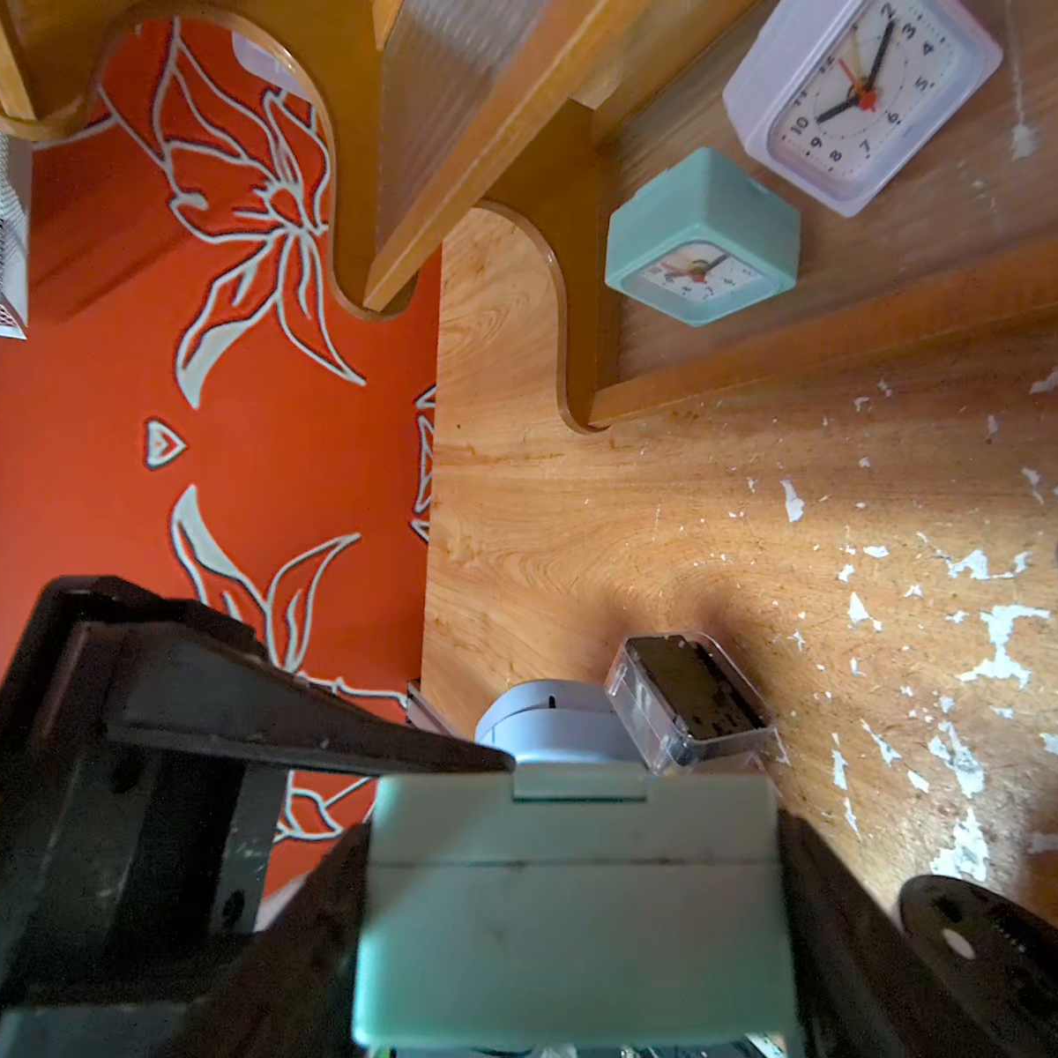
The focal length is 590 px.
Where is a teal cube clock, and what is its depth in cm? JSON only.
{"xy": [704, 236], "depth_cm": 22.1}
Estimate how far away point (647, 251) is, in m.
0.239
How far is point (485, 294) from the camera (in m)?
0.570
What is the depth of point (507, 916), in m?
0.085
